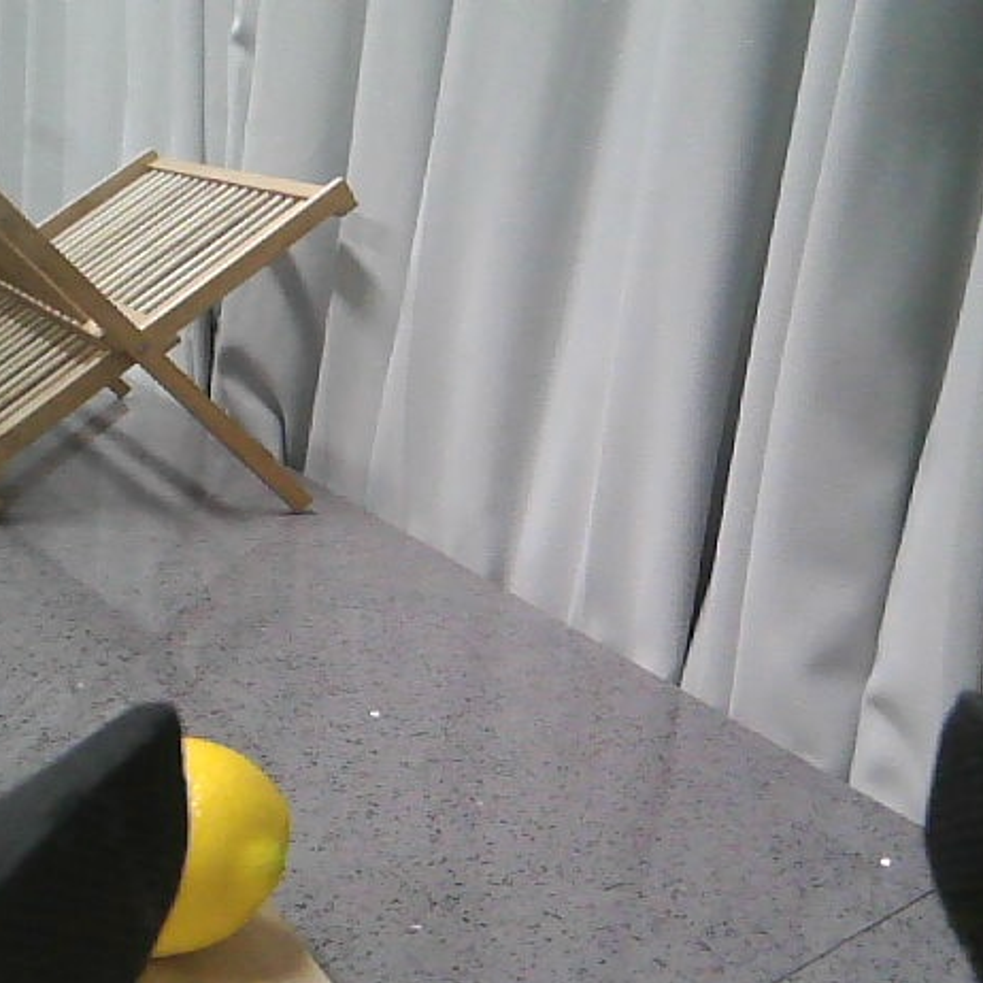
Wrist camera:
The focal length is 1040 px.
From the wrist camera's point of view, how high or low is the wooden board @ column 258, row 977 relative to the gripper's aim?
down by 19.0 cm
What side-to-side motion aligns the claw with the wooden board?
left by 9.8 cm
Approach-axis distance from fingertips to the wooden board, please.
~15.9 cm
